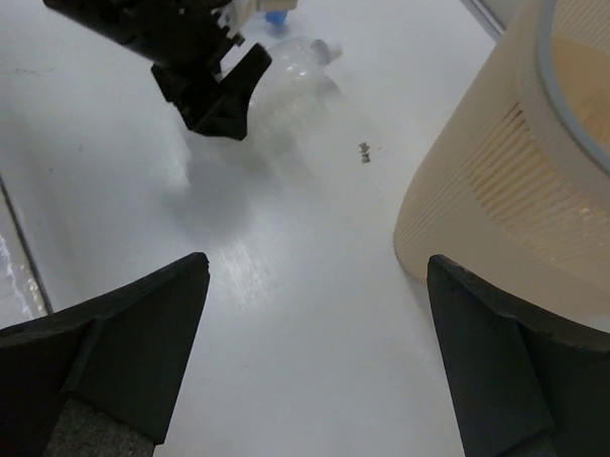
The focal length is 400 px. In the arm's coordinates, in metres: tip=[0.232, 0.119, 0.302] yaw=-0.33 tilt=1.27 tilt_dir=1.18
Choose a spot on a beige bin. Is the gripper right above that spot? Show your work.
Beige bin: at (484, 196)
Spot straight below the gripper: (274, 336)
Offset right in the image: about 0.129 m
Offset up in the image: about 0.076 m
Image right, in the arm's axes = (cos(yaw), sin(yaw)) = (cos(-0.33), sin(-0.33)) = (0.946, -0.324)
Image up, in the arm's axes = (-sin(yaw), cos(yaw)) = (0.324, 0.946)
Move = offset right * image right + offset up * image up = 0.129 * (0.946, -0.324) + 0.076 * (0.324, 0.946) = (0.147, 0.030) m
New position = tip + move = (0.232, 0.119) + (0.147, 0.030) = (0.379, 0.149) m
Distance to move = sqrt(0.147^2 + 0.030^2) = 0.150 m
Lined up (within 0.02 m)? 0.150 >= 0.02, so no
